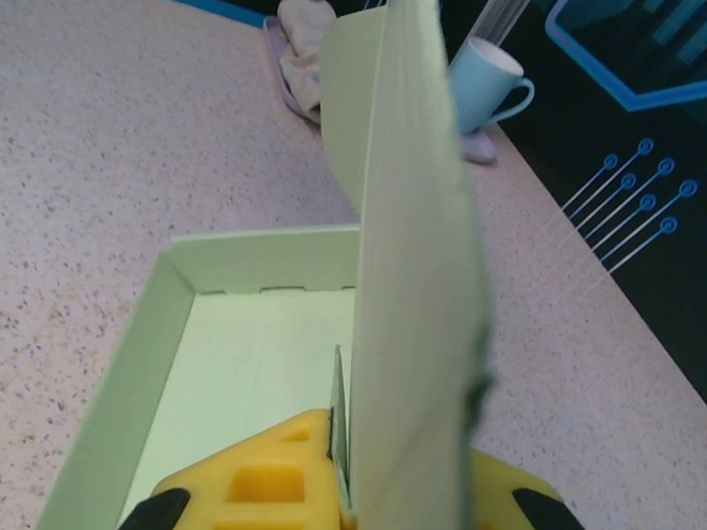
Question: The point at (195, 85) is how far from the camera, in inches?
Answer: Around 18.3 inches

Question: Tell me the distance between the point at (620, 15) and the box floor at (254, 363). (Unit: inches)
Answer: Around 25.8 inches

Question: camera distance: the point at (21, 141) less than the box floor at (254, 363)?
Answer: Nope

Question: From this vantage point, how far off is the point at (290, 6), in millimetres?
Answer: Around 598 millimetres

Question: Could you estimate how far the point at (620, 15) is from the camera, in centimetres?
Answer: Around 60.9 centimetres

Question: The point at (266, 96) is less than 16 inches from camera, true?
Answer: Nope

